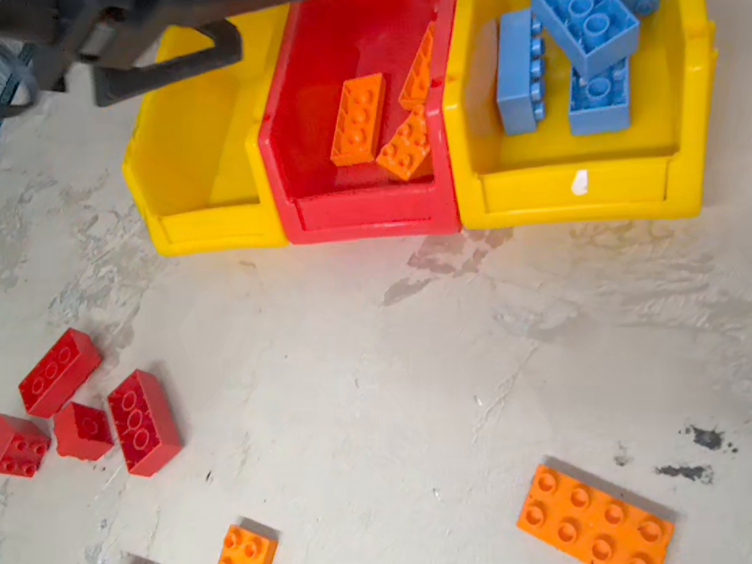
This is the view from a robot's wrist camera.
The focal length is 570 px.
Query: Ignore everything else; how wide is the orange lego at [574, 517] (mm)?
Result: 31 mm
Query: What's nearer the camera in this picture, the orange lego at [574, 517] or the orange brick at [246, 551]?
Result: the orange lego
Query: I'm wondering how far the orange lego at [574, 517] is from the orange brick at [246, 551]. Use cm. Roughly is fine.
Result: 19 cm
